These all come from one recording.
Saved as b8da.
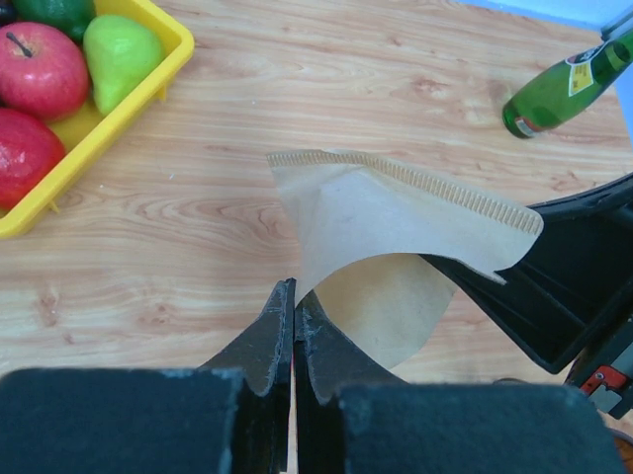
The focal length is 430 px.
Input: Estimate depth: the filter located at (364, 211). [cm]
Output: 15.1
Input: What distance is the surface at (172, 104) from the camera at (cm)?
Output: 43.4
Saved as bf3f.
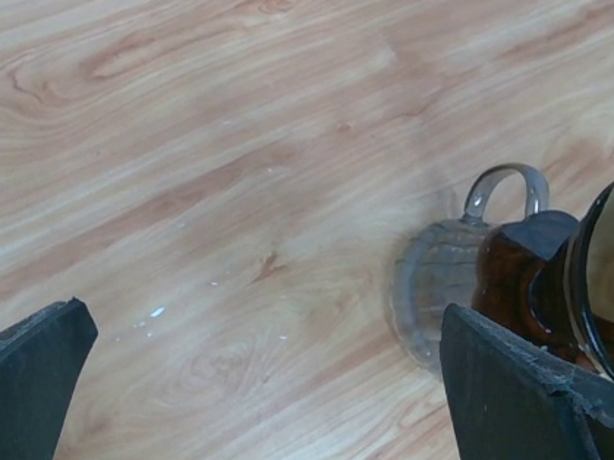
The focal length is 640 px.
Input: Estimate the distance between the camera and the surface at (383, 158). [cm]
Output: 44.2
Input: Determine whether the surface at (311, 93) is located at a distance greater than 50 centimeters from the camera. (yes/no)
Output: No
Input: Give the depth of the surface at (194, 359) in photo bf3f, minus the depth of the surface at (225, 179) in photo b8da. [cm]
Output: -6.6
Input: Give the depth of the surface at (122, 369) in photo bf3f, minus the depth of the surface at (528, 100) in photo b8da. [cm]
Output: -19.8
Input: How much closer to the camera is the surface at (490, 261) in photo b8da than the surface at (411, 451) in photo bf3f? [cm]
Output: 23.2
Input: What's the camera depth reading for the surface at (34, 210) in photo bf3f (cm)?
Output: 34.9
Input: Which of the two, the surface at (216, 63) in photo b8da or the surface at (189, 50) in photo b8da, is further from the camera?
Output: surface at (216, 63) in photo b8da
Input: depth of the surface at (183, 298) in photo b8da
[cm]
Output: 38.7
